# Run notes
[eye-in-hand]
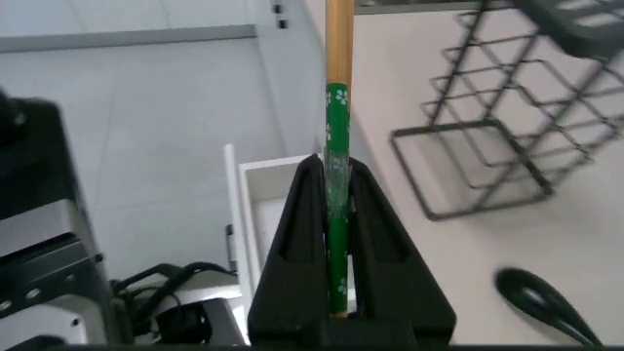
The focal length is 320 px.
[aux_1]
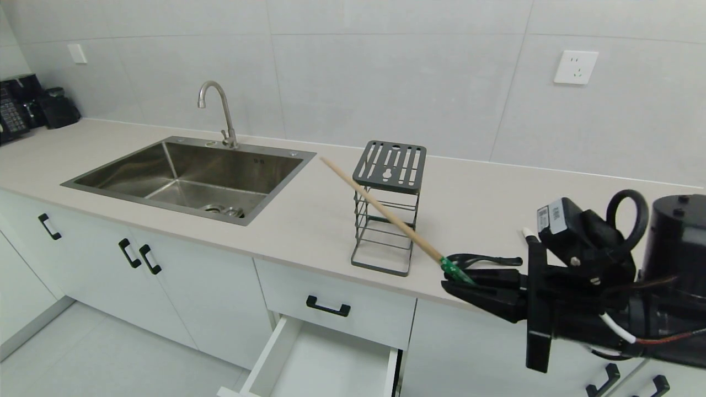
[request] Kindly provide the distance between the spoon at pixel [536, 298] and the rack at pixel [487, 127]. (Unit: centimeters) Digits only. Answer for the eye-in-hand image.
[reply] 22
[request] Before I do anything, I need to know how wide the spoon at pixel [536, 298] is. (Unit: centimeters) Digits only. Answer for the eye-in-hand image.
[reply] 3
